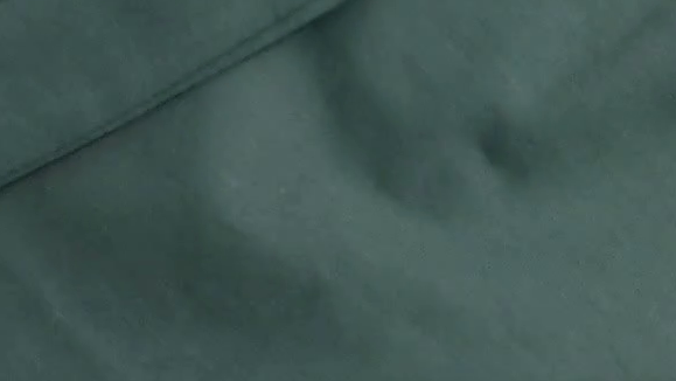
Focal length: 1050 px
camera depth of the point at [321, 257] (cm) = 23.1
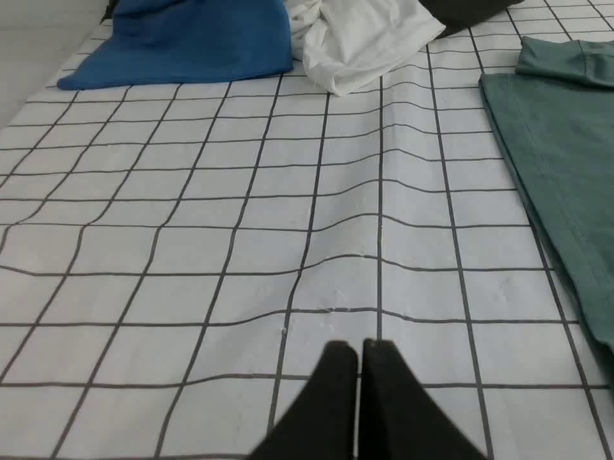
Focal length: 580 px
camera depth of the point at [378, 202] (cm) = 36.7
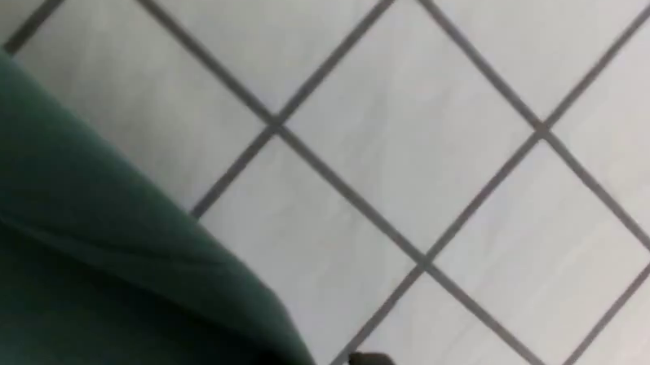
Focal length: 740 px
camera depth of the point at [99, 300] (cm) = 13.4
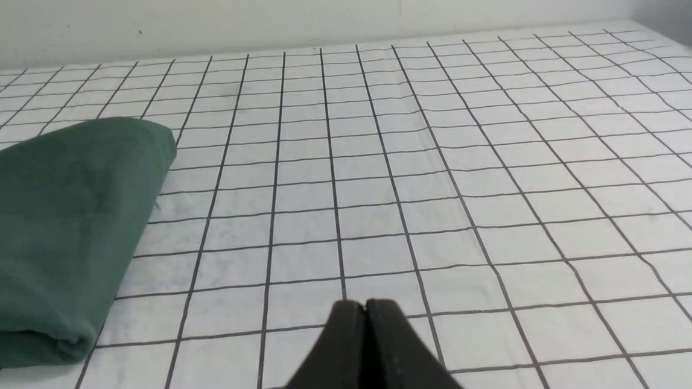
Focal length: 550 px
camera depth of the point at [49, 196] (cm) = 37.4
